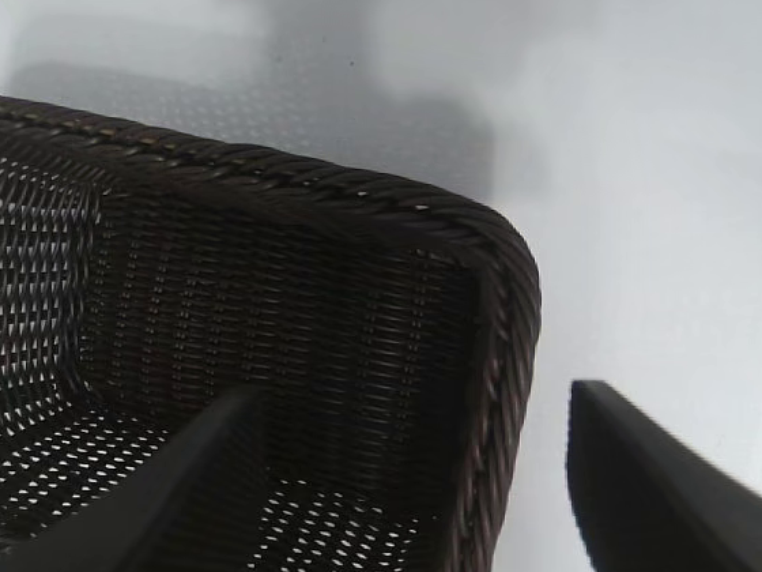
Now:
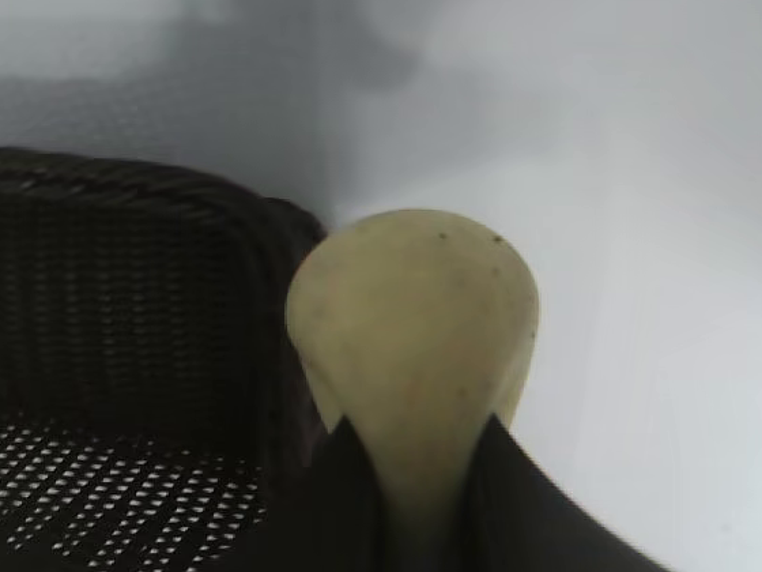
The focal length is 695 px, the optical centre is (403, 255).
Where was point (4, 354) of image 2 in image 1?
[137, 357]
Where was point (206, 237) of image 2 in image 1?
[367, 267]
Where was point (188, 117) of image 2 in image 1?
[369, 152]
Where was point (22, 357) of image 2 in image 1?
[154, 362]
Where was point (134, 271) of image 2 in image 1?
[288, 291]
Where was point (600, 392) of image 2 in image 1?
[759, 476]
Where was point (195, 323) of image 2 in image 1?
[341, 350]
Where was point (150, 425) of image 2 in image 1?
[275, 448]
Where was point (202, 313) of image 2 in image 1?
[350, 341]
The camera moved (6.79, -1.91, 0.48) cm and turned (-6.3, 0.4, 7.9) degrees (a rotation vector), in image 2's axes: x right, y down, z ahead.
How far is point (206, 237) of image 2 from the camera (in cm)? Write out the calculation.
Same point in image 1: (367, 267)
Lens distortion: small
Without the rotation = (367, 267) rotated by (6.3, -0.4, -7.9) degrees = (359, 196)
Disparity in x = 359 - 206 = 153 px
Pixels from centre = 359 - 403 = -44 px
Depth = (focal length * move right - pixels from centre * move ahead) / disparity = (695 * 6.79 - (-44) * 0.48) / 153 = (4719.05 - (-21.12)) / 153 = 4740.17 / 153 = 31.0 cm
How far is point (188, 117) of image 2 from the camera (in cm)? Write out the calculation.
Same point in image 1: (369, 152)
Lens distortion: small
Without the rotation = (369, 152) rotated by (6.3, -0.4, -7.9) degrees = (344, 79)
Disparity in x = 344 - 188 = 156 px
Pixels from centre = 344 - 403 = -59 px
Depth = (focal length * move right - pixels from centre * move ahead) / disparity = (695 * 6.79 - (-59) * 0.48) / 156 = (4719.05 - (-28.32)) / 156 = 4747.37 / 156 = 30.4 cm
